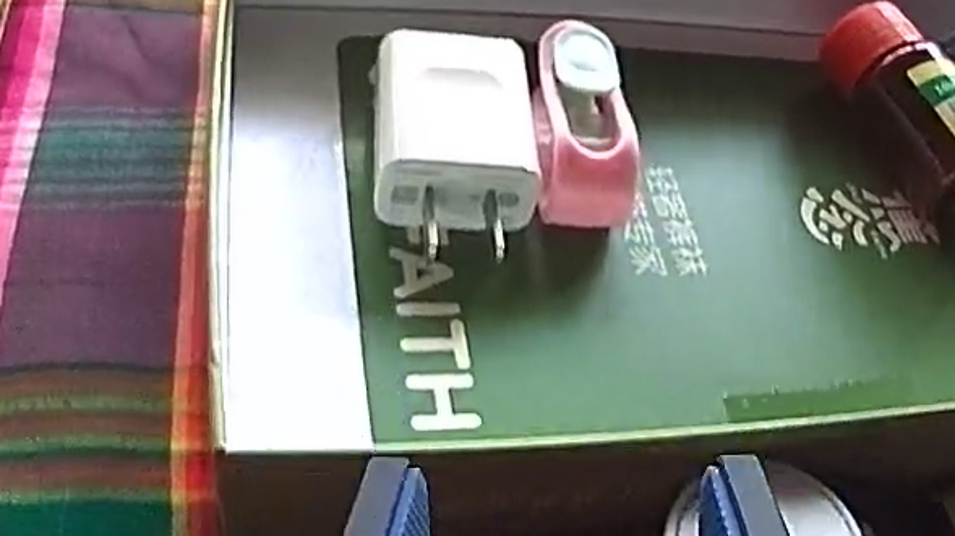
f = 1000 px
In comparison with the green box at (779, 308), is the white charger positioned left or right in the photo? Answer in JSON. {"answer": "left"}
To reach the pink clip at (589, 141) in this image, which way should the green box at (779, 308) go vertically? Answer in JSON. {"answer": "up"}
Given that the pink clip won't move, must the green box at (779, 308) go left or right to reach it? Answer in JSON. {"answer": "left"}
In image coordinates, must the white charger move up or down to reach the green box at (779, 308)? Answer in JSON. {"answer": "down"}
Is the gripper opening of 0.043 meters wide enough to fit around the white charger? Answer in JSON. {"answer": true}
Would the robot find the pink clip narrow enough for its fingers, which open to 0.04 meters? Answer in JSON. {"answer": true}
